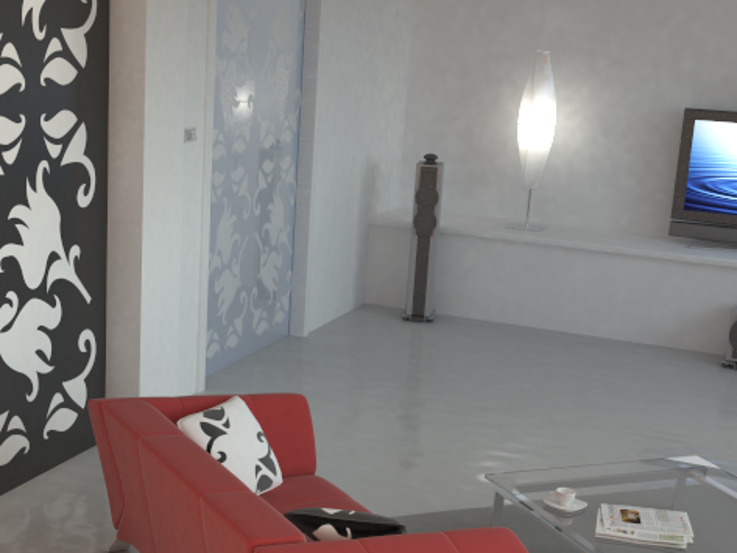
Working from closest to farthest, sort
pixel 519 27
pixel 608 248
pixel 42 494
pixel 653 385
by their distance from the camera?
pixel 42 494
pixel 653 385
pixel 608 248
pixel 519 27

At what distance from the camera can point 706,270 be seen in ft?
31.1

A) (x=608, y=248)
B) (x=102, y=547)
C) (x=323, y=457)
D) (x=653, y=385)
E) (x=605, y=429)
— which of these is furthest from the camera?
(x=608, y=248)

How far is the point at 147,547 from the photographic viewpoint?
16.9 feet

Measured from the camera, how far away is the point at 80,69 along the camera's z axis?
638cm

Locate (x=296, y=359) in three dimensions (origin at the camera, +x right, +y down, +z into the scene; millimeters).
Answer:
(-456, 525, 8769)

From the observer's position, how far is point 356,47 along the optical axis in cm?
955

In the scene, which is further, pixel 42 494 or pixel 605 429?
pixel 605 429

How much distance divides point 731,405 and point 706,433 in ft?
2.09

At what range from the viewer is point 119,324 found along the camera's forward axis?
686 centimetres

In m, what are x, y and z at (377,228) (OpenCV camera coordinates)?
(0.06, -0.35, 10.27)

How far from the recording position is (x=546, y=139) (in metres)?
9.98

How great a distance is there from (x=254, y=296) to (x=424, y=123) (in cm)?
254

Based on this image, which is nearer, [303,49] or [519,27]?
[303,49]

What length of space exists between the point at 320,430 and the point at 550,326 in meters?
2.99

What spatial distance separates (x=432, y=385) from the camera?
8.38 metres

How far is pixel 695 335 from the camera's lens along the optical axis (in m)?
9.57

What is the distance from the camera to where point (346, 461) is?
6.95 m

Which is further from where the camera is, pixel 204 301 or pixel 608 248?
pixel 608 248

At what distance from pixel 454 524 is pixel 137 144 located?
2339mm

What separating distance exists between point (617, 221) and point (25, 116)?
536 centimetres

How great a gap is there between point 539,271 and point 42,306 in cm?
447

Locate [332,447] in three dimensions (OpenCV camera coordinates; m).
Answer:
(-0.19, 0.89, 7.15)
